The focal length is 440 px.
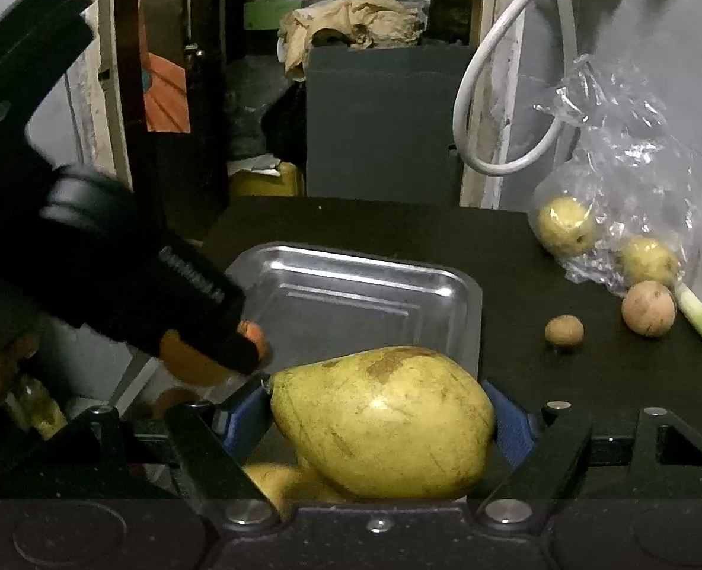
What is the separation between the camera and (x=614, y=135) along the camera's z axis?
0.339 metres

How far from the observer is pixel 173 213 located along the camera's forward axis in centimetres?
172.8

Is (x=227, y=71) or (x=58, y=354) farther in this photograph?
(x=227, y=71)

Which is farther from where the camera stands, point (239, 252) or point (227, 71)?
point (227, 71)

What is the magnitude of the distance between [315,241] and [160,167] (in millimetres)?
1479

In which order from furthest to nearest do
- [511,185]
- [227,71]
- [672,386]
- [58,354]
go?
1. [227,71]
2. [58,354]
3. [511,185]
4. [672,386]

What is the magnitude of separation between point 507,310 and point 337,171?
884mm

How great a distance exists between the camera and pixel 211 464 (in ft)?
0.235

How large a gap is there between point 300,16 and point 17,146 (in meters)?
1.466

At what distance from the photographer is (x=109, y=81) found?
0.692 meters

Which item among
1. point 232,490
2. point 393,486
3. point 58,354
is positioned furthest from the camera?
point 58,354

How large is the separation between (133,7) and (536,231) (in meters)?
0.859

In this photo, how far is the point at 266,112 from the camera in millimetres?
1534

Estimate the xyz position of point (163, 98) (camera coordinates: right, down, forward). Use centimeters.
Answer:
(-71.3, -69.4, 145.0)

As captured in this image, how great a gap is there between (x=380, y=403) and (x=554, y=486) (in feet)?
0.178

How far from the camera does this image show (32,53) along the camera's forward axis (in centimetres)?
9.3

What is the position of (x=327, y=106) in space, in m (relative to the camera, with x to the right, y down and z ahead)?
(-0.063, -0.446, 1.048)

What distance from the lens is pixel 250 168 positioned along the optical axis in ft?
5.263

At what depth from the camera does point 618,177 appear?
0.336 m

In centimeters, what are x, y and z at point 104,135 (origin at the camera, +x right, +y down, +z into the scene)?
(-48.4, -28.5, 72.9)

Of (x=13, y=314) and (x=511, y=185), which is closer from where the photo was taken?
(x=13, y=314)

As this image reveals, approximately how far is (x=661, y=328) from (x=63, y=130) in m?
0.983

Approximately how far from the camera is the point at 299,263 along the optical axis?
0.383 meters
